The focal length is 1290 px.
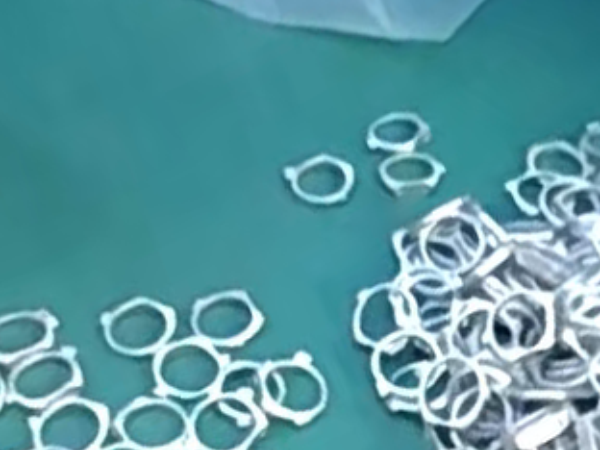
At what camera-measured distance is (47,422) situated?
14.70 inches

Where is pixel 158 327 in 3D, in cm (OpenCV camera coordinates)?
(-4.4, 3.2, 40.3)

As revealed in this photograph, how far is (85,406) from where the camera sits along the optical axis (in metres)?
0.374

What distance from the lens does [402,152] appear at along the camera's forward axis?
0.457m

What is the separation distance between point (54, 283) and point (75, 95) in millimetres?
106

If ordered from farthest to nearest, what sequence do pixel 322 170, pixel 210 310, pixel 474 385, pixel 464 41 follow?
pixel 464 41 → pixel 322 170 → pixel 210 310 → pixel 474 385

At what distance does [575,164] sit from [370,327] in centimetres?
11.1

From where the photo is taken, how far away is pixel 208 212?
44.4 centimetres

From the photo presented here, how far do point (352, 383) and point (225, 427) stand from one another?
0.040 m

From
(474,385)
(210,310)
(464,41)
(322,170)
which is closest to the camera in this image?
(474,385)

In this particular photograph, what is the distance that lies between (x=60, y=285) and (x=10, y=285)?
0.016 metres

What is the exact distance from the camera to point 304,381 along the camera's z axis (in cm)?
38.3

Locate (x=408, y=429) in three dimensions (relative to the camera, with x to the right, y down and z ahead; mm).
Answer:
(31, 58, 369)

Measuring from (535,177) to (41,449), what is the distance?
0.617 feet

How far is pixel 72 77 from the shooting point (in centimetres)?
50.5

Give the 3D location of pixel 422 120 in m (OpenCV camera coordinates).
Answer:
(0.045, -0.038, 0.471)

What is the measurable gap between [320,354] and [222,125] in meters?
0.120

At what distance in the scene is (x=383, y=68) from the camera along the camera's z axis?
19.50 inches

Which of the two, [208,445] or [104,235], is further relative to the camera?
[104,235]

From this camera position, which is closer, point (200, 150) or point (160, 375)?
point (160, 375)

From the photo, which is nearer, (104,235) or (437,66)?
(104,235)

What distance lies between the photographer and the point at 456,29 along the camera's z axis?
51.6 cm

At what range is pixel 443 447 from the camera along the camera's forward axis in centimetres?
36.0
